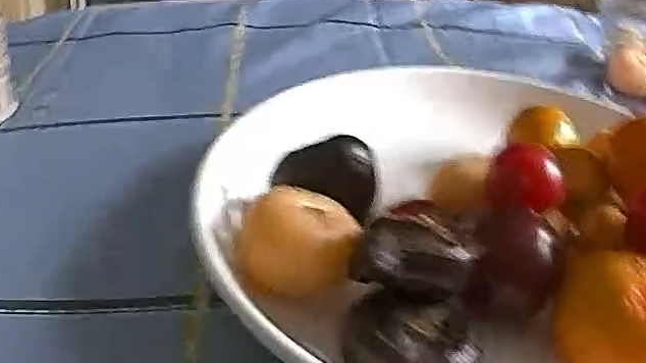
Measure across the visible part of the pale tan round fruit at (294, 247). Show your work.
Real span ~ 3.9 cm
Endpoints: (277, 295), (314, 192)
Apparent span = sqrt((314 - 277)**2 + (295 - 192)**2) = 109 px
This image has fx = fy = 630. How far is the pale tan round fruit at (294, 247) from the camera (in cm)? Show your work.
Distance = focal length * real span / apparent span = 630 * 3.9 / 109 = 22.5 cm
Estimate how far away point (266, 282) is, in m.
0.209
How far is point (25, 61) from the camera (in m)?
0.449
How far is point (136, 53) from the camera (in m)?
0.452
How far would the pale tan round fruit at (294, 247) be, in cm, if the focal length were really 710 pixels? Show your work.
Distance = focal length * real span / apparent span = 710 * 3.9 / 109 = 25.4 cm
